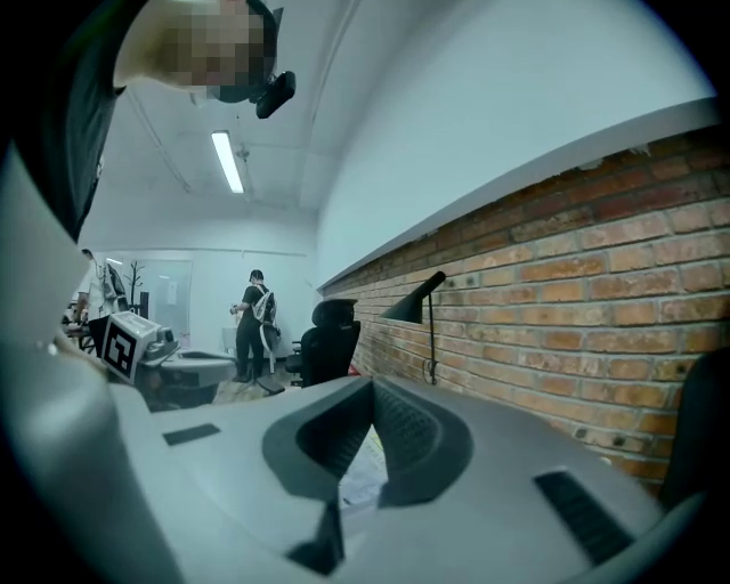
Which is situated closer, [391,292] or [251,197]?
[391,292]

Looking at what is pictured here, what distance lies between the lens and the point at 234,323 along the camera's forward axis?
9.387 ft

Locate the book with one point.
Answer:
(363, 470)

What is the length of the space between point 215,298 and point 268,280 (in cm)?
118.3

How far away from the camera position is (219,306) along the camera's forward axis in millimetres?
2783

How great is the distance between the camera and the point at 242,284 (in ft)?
9.82

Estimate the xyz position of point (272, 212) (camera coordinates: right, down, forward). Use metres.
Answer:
(-2.076, -1.676, 3.285)

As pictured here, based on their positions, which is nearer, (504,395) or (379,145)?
(504,395)

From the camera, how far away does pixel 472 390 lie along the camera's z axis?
1.649 ft

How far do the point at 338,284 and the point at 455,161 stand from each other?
6.648 feet

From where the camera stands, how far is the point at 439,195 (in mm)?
517

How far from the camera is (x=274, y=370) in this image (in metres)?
2.71

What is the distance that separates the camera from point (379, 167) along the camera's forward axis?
0.96m

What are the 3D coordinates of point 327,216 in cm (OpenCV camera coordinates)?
(-61.4, -114.8, 252.9)

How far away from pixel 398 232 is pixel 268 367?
3272 millimetres

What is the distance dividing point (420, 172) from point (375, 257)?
0.60m

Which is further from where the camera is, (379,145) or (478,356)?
(379,145)

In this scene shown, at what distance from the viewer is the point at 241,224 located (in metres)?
3.04
